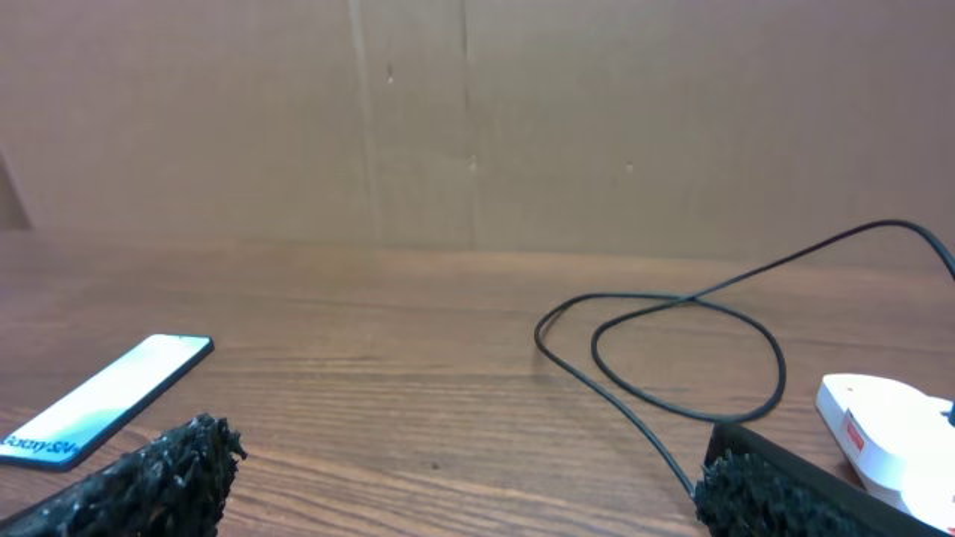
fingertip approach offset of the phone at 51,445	7.6 inches
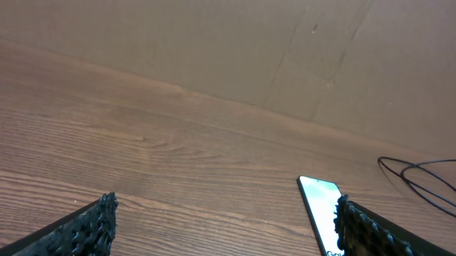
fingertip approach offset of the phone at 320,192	9.0 inches
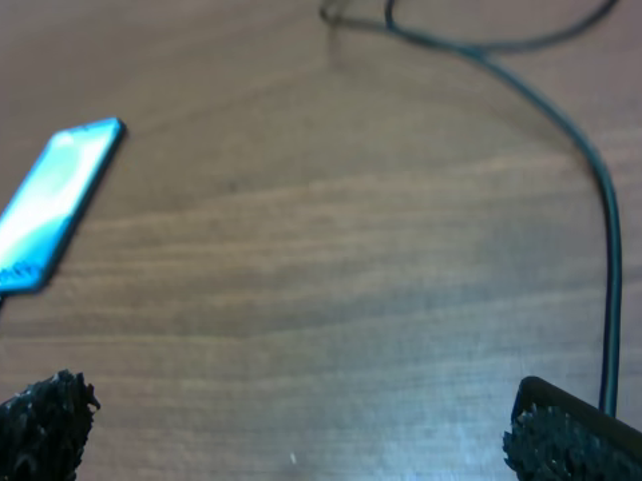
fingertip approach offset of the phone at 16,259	7.0 inches
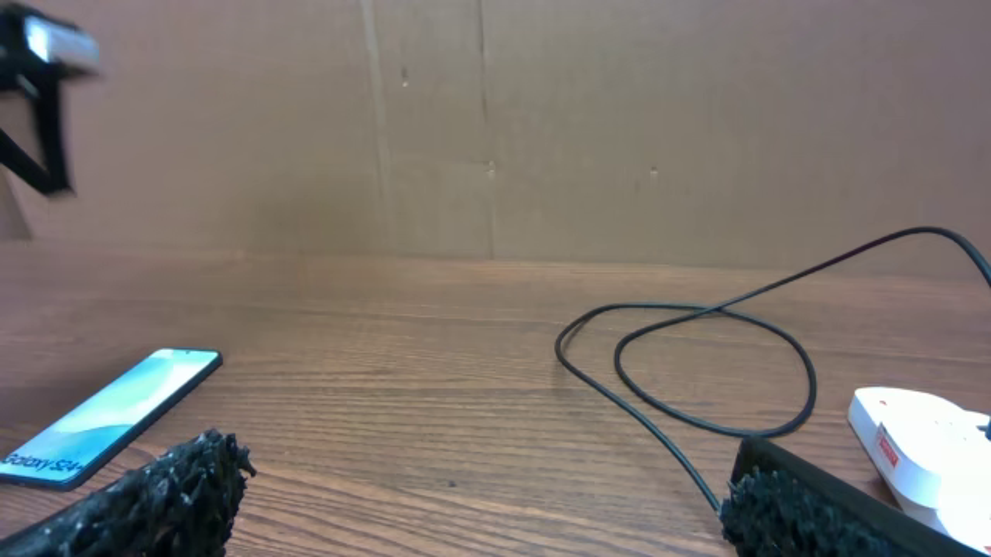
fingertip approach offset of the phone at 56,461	7.6 inches
